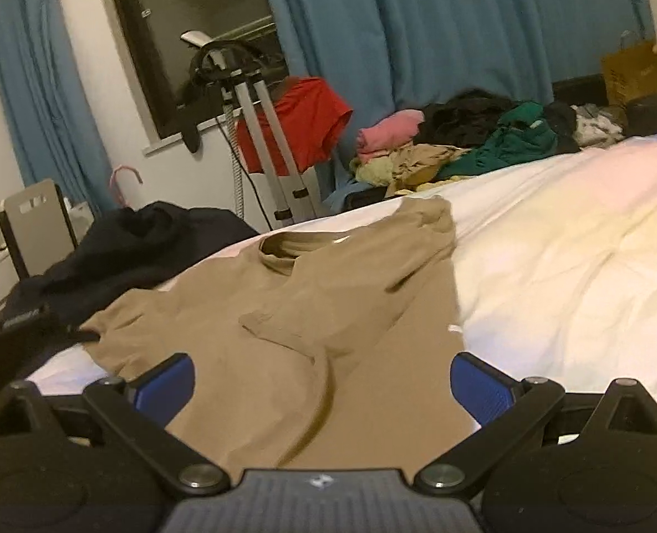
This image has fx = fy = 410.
How much distance separates the camera from the surface at (x=295, y=327) in feet? Number only.
1.2
is the dark garment at (x=123, y=254) further away than 1 ft from cam
Yes or no?
yes
Is the red shirt at (x=300, y=127) nearer than 2 ft to the camera or not? Yes or no?
no
Let me know whether the surface at (x=105, y=43) is farther from the camera than 3 ft. Yes or no?
yes
